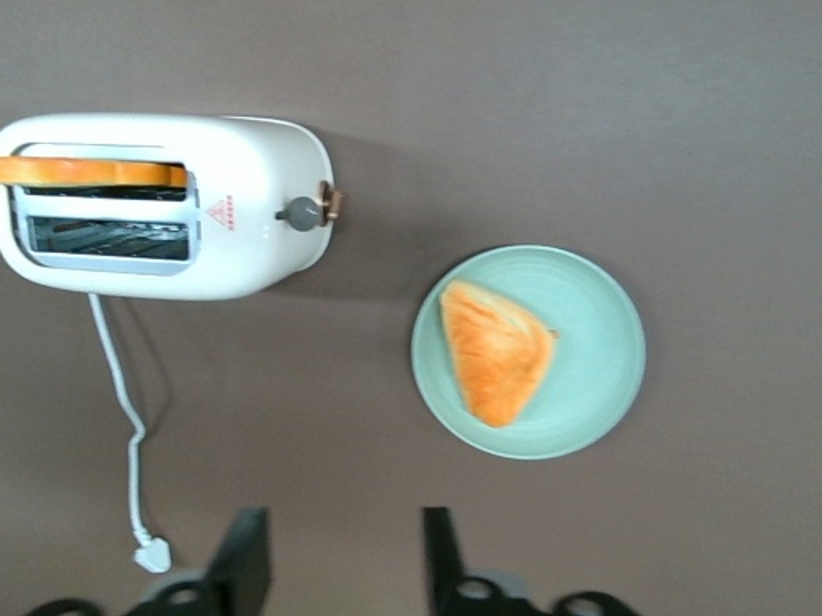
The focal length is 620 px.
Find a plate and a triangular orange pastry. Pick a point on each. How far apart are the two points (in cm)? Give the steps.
Plate: pixel (589, 391), depth ≈ 55.3 cm
Triangular orange pastry: pixel (499, 343), depth ≈ 51.8 cm
Difference across the image ≈ 9.8 cm
Depth difference = 55.3 - 51.8 = 3.5 cm
Total distance = √(difference across the image² + depth difference²) = √(9.8² + 3.5²) = 10.4 cm
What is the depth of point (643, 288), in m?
0.531
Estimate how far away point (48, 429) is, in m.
0.684
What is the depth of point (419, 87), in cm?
52.5
